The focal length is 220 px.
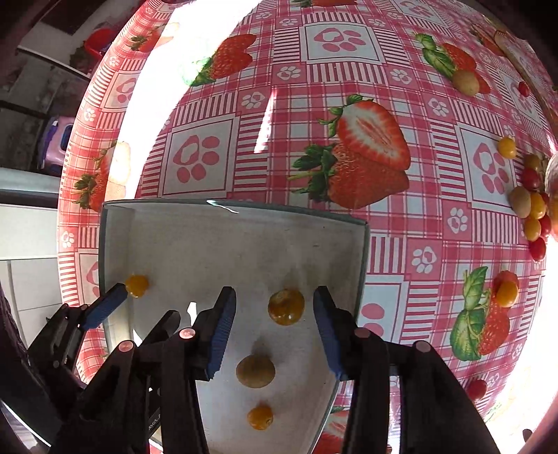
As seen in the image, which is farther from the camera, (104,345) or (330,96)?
(104,345)

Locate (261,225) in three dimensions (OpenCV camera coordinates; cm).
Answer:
(-0.8, -0.8, 14.1)

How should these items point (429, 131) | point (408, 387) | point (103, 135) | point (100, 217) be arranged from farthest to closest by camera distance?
1. point (103, 135)
2. point (100, 217)
3. point (429, 131)
4. point (408, 387)

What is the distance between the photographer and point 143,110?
18.2cm

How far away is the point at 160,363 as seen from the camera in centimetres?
6.9

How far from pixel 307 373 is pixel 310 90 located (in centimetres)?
21.3

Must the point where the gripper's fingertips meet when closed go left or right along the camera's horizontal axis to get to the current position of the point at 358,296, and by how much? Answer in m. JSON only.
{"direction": "right", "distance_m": 0.041}

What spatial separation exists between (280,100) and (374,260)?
0.136 meters

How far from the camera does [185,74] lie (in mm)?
170

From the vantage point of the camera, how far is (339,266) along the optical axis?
0.423 ft

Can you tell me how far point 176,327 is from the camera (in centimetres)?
14.4

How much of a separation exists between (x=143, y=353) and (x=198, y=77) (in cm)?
23.7

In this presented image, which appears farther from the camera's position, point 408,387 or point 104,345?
point 104,345

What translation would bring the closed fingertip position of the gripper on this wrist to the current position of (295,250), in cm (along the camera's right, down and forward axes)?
(1.3, -2.9, 0.7)

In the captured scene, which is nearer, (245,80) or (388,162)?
(388,162)

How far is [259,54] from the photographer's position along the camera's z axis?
0.488 ft

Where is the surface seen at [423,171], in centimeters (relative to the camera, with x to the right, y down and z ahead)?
(10.4, -4.6, 11.7)

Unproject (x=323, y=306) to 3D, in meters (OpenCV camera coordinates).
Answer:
(0.024, 0.033, 0.100)

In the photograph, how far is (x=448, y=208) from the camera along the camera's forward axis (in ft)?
0.368

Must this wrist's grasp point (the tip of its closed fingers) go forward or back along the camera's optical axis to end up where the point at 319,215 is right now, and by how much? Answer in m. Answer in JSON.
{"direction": "back", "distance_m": 0.025}

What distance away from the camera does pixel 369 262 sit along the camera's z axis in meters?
0.127

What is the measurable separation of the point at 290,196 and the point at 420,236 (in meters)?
0.093

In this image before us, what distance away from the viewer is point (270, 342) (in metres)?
0.140

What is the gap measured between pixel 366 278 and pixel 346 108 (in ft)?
0.397

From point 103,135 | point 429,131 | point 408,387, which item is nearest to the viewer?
point 408,387

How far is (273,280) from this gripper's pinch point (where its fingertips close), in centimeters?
1.3

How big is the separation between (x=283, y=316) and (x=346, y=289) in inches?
1.68
